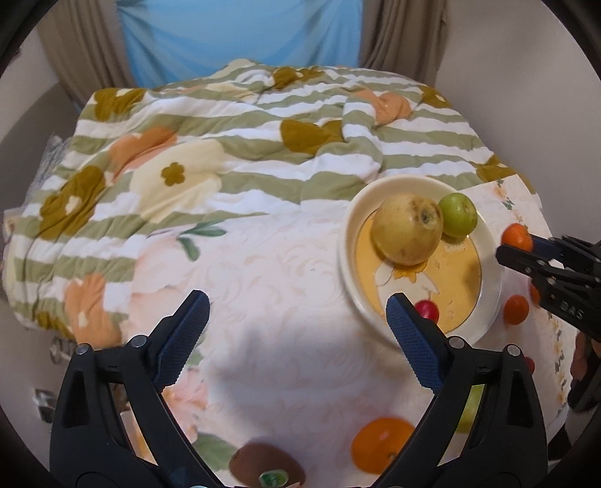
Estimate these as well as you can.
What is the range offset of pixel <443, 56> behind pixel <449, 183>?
33.0 cm.
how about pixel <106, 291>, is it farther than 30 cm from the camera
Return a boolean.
True
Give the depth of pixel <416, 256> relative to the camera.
19.0 cm.
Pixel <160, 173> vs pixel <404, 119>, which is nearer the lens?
Pixel <160, 173>.
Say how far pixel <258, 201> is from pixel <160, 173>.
28.3 cm.
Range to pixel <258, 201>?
48.4 cm.
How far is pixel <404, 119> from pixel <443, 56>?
69.2 cm.
